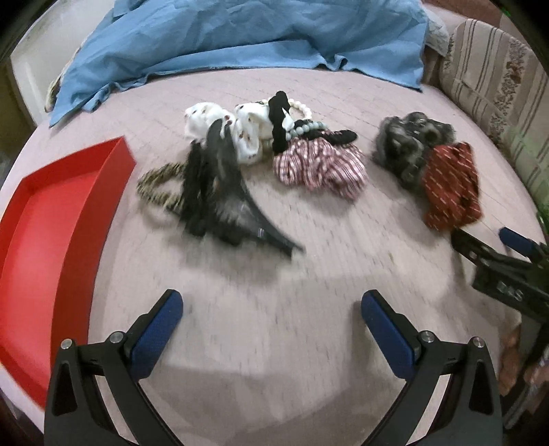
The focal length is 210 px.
[request] Give me the difference in range between the striped pink scrunchie at (319, 165) and the point at (382, 303), the first being farther.
a. 11 millimeters
b. 18 millimeters
c. 50 millimeters
d. 30 millimeters
[reply] c
[request] What depth would a depth sensor at the camera report for the grey scrunchie at (408, 144)?
a. 36 millimeters
b. 273 millimeters
c. 71 millimeters
d. 139 millimeters
[reply] d
[request] Estimate the distance that separates the red dotted scrunchie at (450, 185) and the grey scrunchie at (408, 144).
a. 503 millimeters
b. 237 millimeters
c. 112 millimeters
d. 53 millimeters
[reply] d
[request] Tell me the distance between the camera and the white patterned scrunchie at (223, 127).
a. 1054 millimeters
b. 261 millimeters
c. 525 millimeters
d. 130 millimeters
[reply] d
[request] need distance the striped pink scrunchie at (319, 165) to the white patterned scrunchie at (223, 127)
a. 39 millimeters
b. 22 millimeters
c. 12 millimeters
d. 71 millimeters
[reply] d
